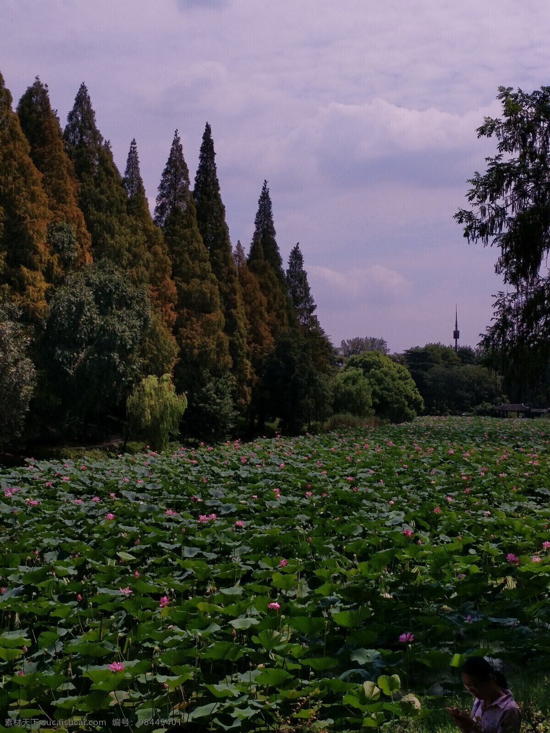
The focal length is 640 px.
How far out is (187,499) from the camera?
7.12m

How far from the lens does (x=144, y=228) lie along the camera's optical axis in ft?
71.9

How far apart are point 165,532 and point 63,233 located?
1395cm

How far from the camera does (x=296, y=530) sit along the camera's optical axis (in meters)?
5.56

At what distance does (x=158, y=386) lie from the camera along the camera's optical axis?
17.9 m

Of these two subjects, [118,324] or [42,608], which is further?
[118,324]

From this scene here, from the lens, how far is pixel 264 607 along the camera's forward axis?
3.41 meters

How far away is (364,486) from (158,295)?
50.3 ft

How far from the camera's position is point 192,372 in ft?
71.6

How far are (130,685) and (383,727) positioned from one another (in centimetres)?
124

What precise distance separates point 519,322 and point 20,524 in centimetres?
1463

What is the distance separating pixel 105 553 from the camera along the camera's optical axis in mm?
4680

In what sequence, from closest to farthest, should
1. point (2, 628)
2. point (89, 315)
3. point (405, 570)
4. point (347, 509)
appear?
point (2, 628) → point (405, 570) → point (347, 509) → point (89, 315)

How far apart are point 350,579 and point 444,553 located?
69cm

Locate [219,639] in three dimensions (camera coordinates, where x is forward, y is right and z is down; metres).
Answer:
(3.46, -0.30, 1.47)

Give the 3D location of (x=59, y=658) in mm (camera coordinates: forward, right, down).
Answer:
(3400, -1143, 1546)

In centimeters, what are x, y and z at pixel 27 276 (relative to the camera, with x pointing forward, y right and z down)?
(1594, -614, -225)

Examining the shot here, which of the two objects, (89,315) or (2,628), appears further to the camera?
(89,315)

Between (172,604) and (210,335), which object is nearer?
(172,604)

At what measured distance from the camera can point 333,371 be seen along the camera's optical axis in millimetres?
41344

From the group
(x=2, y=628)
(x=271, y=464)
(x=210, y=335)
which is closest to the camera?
(x=2, y=628)

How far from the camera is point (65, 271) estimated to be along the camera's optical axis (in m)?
17.5

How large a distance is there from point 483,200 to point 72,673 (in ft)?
54.6
